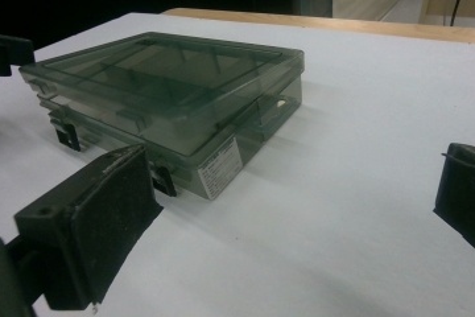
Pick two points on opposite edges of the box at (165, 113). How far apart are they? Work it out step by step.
Physical size ≈ 20.4 cm
Endpoints: (40, 99), (279, 127)
Size in pixels = √((279 − 40)² + (127 − 99)²) = 241 px
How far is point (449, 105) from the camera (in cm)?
23.4
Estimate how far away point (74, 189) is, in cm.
6.3
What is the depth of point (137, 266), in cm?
16.3
